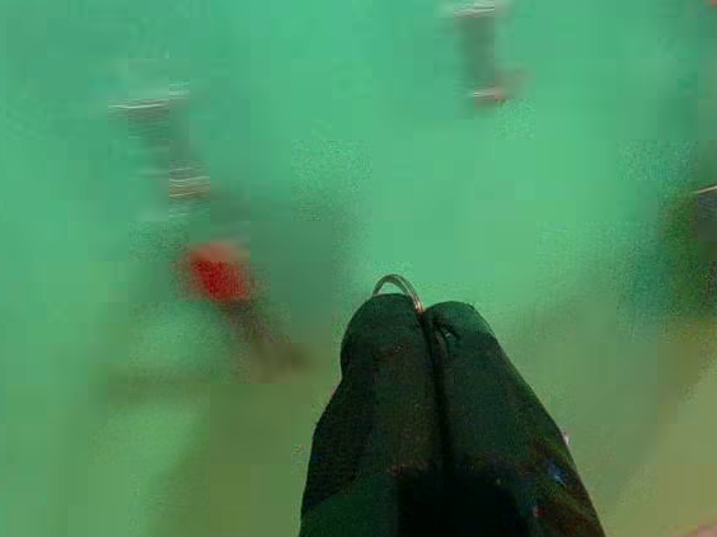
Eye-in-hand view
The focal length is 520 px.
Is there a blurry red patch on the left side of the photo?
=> Yes, there is.
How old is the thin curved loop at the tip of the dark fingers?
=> The photo can't show how old the loop is.
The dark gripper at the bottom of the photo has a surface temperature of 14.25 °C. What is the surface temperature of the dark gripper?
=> The dark gripper's surface temperature is 14.25 °C.
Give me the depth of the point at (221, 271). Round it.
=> 0.15 m
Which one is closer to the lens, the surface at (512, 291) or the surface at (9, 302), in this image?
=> the surface at (9, 302)
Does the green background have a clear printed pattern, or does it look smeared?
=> It looks smeared and blurry, with no clear printed pattern.
